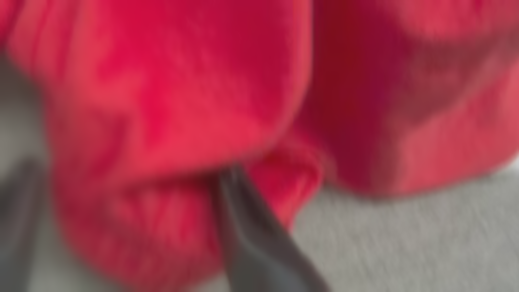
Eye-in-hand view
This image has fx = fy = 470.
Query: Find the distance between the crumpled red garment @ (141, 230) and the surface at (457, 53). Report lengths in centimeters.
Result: Around 7.1 centimetres.
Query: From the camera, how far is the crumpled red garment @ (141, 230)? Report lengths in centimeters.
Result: Around 9.2 centimetres.
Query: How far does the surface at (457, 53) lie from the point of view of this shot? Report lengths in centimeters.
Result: Around 10.2 centimetres.
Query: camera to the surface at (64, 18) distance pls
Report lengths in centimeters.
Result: Around 9.1 centimetres.
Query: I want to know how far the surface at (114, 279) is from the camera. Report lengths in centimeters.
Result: Around 10.4 centimetres.
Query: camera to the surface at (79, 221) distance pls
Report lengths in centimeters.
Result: Around 9.3 centimetres.
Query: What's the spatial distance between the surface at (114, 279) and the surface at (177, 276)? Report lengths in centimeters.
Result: Around 1.6 centimetres.
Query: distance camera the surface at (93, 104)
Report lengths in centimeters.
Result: Around 8.6 centimetres.
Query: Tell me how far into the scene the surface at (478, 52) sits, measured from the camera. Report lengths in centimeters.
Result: Around 10.4 centimetres.
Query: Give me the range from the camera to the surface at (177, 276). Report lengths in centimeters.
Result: Around 10.2 centimetres.
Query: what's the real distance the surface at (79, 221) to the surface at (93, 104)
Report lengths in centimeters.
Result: Around 2.6 centimetres.
